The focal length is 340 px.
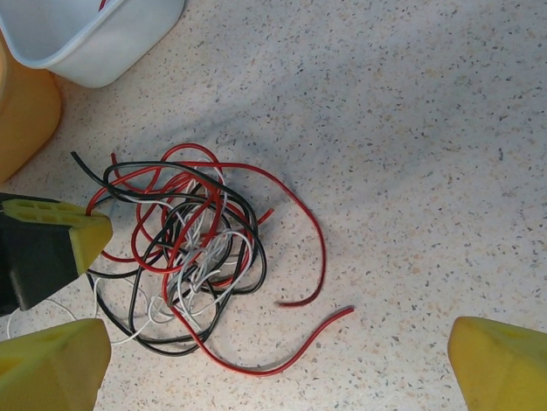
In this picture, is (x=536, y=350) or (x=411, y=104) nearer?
(x=536, y=350)

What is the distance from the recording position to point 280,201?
0.840ft

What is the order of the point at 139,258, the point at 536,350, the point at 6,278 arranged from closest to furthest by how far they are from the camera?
the point at 536,350 → the point at 6,278 → the point at 139,258

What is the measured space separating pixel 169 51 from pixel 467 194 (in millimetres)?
278

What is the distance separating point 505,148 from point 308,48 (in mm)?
157

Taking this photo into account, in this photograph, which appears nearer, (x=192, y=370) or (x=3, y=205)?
(x=3, y=205)

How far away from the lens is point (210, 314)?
0.854ft

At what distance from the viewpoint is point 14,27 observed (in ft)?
1.02

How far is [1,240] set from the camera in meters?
0.18

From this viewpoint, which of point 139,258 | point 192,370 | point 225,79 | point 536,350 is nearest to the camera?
point 536,350

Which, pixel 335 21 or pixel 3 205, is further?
pixel 335 21

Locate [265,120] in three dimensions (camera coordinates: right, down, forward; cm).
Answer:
(-0.7, -6.7, 27.2)

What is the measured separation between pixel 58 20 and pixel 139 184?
0.733 feet

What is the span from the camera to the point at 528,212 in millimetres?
201

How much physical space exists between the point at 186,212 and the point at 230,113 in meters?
0.09

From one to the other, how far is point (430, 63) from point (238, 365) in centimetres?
25.2

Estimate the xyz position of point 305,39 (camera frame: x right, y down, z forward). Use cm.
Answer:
(2.5, -13.1, 27.1)

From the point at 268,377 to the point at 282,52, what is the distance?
24.8cm

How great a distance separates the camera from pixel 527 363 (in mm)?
66

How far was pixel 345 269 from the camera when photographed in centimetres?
23.2

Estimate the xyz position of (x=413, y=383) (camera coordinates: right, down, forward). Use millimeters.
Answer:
(86, 109, 206)

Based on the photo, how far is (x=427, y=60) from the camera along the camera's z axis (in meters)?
0.24

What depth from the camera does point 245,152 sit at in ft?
0.90
